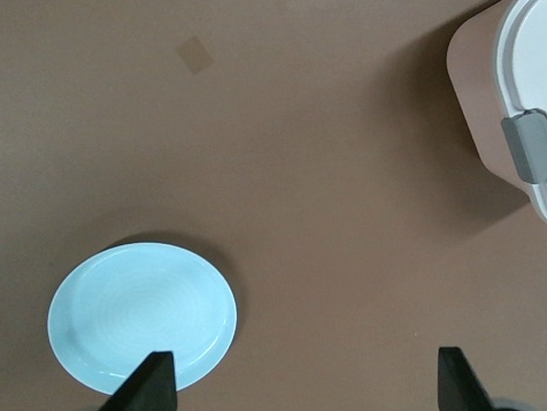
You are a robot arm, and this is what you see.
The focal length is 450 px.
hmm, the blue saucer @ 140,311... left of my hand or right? The answer is left.
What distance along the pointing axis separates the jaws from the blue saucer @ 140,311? Approximately 31 centimetres.
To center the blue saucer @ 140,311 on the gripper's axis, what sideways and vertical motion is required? Go 21 centimetres to the left and 10 centimetres down.
